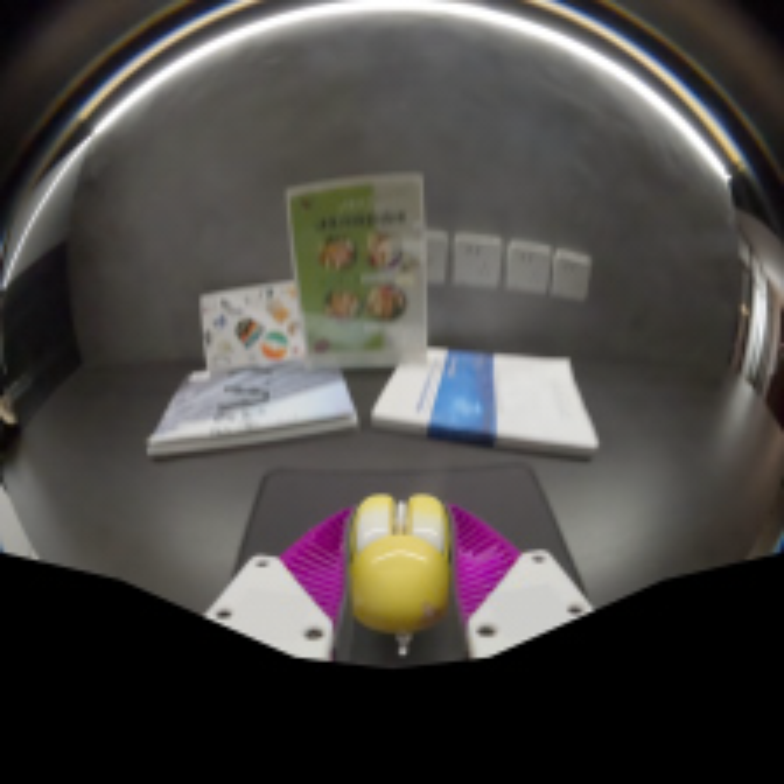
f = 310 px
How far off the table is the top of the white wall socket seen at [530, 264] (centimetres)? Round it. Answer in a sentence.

It reaches 23 centimetres.

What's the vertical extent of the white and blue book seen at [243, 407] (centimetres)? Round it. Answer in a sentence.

Its top is 2 centimetres up.

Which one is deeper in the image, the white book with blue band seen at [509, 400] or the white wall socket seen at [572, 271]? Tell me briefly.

The white wall socket, by depth.

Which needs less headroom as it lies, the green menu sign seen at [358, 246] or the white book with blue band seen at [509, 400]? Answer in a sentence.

It's the white book with blue band.

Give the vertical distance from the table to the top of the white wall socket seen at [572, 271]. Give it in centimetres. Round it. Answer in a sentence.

It reaches 23 centimetres.

